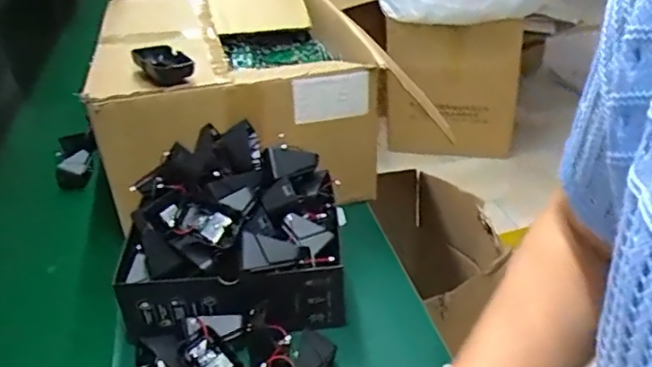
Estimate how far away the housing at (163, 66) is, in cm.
73.1
